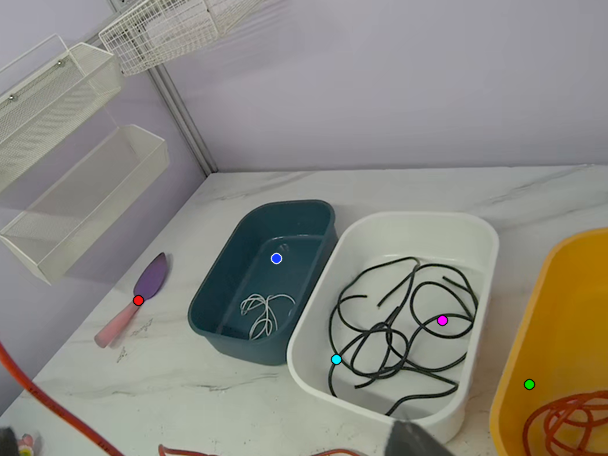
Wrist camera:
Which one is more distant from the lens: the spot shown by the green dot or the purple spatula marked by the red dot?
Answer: the purple spatula marked by the red dot
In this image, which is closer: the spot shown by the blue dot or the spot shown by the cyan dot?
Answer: the spot shown by the cyan dot
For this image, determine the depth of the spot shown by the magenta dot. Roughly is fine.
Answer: 48 centimeters
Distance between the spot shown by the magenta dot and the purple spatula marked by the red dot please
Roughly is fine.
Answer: 50 centimeters
